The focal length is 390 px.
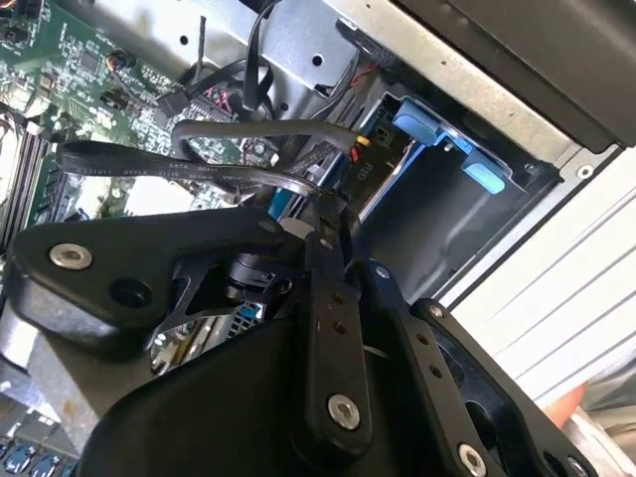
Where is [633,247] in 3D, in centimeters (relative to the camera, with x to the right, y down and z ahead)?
(26.0, 0.8, 32.0)

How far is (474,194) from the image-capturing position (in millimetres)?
194

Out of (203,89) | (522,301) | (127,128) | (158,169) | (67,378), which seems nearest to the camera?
(67,378)

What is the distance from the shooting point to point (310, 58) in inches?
7.40

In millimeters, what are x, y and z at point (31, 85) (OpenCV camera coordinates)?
(-209, -111, 285)

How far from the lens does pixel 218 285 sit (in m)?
0.10

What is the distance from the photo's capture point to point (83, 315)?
0.205 ft

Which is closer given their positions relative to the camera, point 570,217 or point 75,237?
point 75,237

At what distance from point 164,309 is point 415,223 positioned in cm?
18.4

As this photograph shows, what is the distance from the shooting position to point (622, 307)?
1.145 ft

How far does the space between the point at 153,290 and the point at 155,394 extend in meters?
0.02

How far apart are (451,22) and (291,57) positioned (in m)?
0.09

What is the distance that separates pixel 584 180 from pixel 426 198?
108mm

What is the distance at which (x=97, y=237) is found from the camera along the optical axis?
0.249 ft

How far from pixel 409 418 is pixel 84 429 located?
0.183 feet

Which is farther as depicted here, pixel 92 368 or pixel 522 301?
pixel 522 301

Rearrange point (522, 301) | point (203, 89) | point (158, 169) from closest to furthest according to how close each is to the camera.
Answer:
point (158, 169) < point (203, 89) < point (522, 301)

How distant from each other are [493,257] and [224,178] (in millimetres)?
108

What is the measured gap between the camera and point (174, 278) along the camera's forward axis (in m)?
0.09

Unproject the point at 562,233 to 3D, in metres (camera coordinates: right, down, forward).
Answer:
(0.203, -0.004, 0.321)

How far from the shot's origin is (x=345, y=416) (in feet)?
0.21

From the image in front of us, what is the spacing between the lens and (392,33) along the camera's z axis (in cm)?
11.8

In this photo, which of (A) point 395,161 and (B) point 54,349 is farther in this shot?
(A) point 395,161
